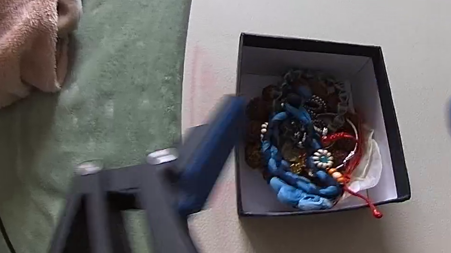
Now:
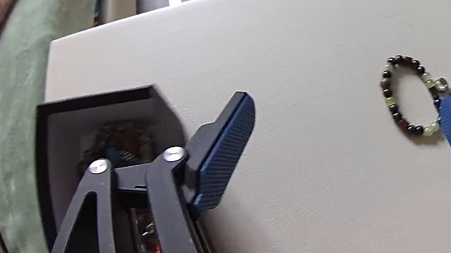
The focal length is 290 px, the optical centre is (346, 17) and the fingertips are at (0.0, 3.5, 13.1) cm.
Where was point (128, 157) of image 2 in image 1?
[318, 101]
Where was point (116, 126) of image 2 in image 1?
[305, 72]
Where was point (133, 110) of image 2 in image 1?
[324, 62]
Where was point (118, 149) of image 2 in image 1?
[309, 93]
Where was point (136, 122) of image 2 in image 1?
[324, 73]
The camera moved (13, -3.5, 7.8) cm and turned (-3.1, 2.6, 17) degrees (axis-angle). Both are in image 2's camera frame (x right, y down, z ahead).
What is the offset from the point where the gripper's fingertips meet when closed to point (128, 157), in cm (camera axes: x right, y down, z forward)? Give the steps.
In image 1: (318, 101)
Lens distortion: too large to triangulate
Estimated depth ≈ 13.1 cm
Right of the camera ≈ -14.1 cm
Down from the camera ≈ 9.0 cm
From the fingertips = (right, down, depth) - fingertips = (-14.1, 9.0, 13.1) - (0.0, 3.5, 13.1) = (-14.1, 5.5, 0.0) cm
If I closed now, would that point be between the fingertips? no
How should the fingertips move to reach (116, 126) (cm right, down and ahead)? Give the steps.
In image 1: (305, 72)
Lens distortion: too large to triangulate
Estimated depth ≈ 14.3 cm
Right of the camera ≈ -16.0 cm
Down from the camera ≈ 7.5 cm
From the fingertips = (right, down, depth) - fingertips = (-16.0, 7.5, 14.3) - (0.0, 3.5, 13.1) = (-16.0, 4.0, 1.2) cm
If I closed now, would that point be between the fingertips? no
